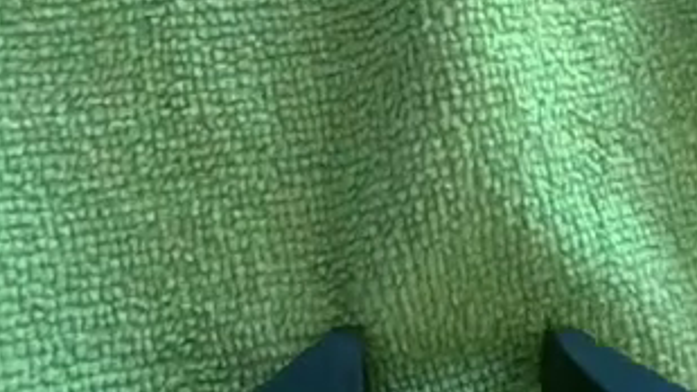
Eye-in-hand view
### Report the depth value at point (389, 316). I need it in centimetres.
10.7 cm

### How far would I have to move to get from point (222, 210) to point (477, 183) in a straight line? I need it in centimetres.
3.8 cm

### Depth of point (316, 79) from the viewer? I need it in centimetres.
11.6 cm

